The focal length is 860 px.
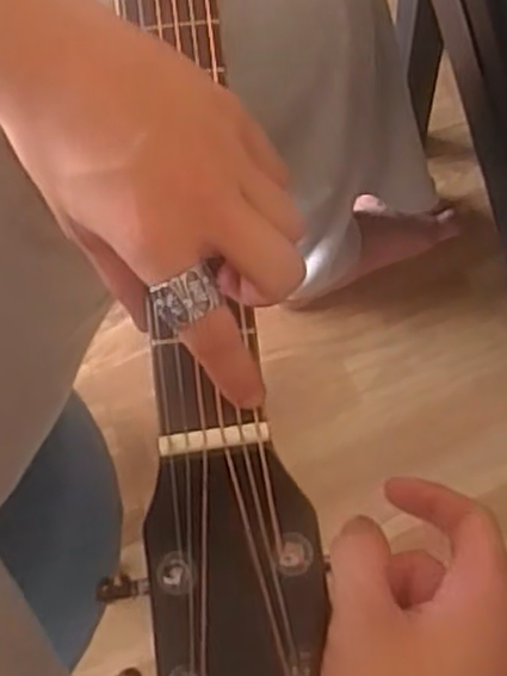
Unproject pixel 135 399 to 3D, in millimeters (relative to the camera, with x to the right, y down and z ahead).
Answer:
(-120, 60, 893)

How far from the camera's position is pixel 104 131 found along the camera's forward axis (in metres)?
0.294

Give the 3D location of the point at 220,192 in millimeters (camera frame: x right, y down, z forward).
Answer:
(-12, -52, 304)

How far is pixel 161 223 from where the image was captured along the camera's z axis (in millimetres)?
298

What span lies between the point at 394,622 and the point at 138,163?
0.180 metres

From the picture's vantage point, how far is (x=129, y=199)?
295 mm

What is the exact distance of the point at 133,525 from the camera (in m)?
0.849

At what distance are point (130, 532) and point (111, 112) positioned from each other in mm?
610

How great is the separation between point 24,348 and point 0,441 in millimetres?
49

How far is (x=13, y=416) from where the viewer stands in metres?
0.460

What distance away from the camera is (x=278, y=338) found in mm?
925

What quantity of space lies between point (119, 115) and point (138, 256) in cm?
5.0

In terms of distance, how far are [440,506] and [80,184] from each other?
0.653 ft

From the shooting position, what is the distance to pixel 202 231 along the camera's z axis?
0.304 metres

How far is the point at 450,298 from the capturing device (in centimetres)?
93.1

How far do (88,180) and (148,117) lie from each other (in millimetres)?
31

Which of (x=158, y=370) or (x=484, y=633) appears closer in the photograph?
(x=484, y=633)

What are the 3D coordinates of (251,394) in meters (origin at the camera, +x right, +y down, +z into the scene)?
(-0.001, 0.020, 0.333)

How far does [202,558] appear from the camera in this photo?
1.126 ft
